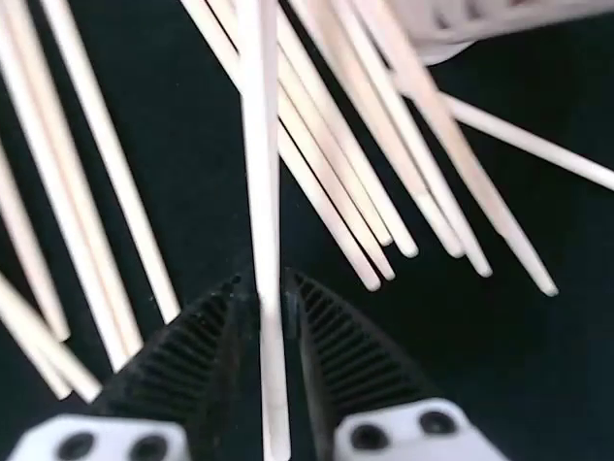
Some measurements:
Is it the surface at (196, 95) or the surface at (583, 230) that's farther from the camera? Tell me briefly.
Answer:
Probably the surface at (583, 230).
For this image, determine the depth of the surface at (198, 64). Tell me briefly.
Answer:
It's 13.2 cm away.
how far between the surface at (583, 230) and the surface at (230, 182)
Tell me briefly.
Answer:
Approximately 13.0 cm.
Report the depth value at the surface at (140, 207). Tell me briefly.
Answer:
Around 14.1 cm.
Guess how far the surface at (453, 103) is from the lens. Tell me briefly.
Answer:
I'd estimate 14.1 cm.
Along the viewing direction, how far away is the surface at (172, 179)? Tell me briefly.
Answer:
About 14.1 cm.
